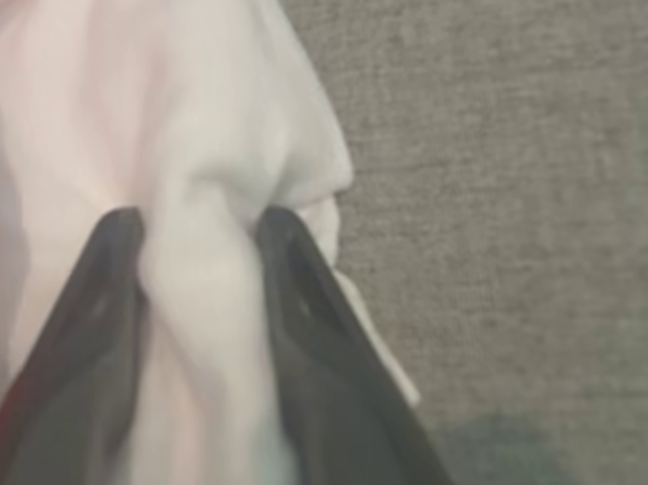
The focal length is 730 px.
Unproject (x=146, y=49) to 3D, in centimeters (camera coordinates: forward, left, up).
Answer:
(10.0, 2.5, 2.7)

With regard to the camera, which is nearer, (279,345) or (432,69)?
(279,345)

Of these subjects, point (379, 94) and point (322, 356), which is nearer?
point (322, 356)

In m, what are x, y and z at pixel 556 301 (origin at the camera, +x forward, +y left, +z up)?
(0.094, -0.027, -0.007)

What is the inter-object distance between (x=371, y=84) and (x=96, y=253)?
0.045m

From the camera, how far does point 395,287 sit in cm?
9.7

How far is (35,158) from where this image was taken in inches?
4.01

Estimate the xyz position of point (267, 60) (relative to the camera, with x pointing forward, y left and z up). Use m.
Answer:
(0.100, 0.008, 0.025)

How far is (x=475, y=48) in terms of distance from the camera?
0.103 m

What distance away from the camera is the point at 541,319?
9.4 cm

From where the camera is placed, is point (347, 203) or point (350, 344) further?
point (347, 203)

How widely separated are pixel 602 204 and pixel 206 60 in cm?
5.3

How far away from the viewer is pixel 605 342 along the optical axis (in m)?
0.092

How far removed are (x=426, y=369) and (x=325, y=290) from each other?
0.019 metres

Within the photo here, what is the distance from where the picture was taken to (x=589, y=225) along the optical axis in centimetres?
9.5

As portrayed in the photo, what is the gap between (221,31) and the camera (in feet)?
0.323

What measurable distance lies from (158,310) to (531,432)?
0.045 metres

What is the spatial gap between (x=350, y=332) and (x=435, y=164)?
0.030 m

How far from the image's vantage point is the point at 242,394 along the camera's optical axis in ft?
0.270

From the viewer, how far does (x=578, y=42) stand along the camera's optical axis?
101 millimetres
